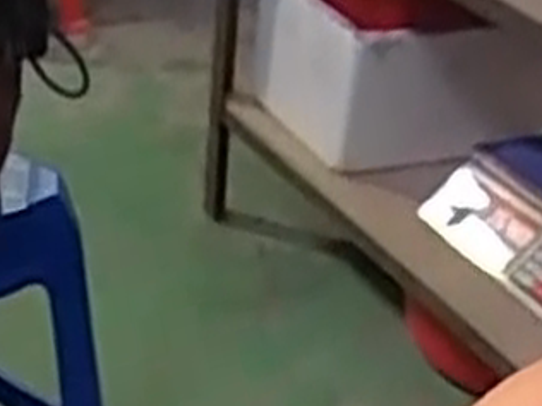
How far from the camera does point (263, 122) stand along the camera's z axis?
178.6cm

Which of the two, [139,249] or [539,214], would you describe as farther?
[139,249]

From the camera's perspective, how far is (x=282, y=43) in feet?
5.601

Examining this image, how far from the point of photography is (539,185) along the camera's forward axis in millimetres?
1554

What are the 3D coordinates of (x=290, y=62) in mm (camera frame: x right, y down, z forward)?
(25, -174, 1696)

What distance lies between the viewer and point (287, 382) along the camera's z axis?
1.682 metres

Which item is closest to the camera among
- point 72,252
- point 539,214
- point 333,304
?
point 72,252

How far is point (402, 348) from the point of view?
5.854ft

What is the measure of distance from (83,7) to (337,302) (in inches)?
31.07

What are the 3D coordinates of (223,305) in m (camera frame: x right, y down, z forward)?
(-0.062, 0.134, 1.768)

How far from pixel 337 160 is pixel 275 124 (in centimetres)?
10.2

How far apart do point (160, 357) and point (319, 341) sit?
245mm

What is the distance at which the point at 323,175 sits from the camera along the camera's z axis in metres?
1.724

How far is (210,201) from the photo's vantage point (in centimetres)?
191.3

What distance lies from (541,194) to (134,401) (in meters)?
0.521

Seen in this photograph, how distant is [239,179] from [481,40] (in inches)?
16.26

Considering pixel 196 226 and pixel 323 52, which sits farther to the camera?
pixel 196 226

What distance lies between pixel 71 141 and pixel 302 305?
0.388m

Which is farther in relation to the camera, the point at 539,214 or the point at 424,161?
the point at 424,161

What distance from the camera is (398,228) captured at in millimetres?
1731

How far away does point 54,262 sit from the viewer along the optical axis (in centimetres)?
127.8

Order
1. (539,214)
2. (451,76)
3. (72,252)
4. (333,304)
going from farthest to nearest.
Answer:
(333,304) → (451,76) → (539,214) → (72,252)

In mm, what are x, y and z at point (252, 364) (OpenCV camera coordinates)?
(-23, 202, 1692)
